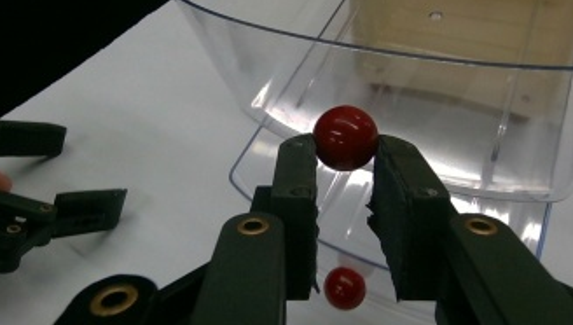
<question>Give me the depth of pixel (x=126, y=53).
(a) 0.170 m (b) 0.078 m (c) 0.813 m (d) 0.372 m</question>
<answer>(d) 0.372 m</answer>
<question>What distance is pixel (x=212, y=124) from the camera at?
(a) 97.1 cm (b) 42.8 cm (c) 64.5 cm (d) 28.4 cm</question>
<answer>(d) 28.4 cm</answer>
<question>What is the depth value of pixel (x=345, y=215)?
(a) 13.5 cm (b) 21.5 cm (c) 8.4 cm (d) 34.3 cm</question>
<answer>(b) 21.5 cm</answer>
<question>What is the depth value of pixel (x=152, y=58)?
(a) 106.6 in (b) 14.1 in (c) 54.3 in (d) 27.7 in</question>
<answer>(b) 14.1 in</answer>
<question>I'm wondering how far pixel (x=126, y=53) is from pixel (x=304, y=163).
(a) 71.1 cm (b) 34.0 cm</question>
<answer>(b) 34.0 cm</answer>
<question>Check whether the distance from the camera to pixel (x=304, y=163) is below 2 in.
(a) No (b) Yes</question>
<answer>(a) No</answer>
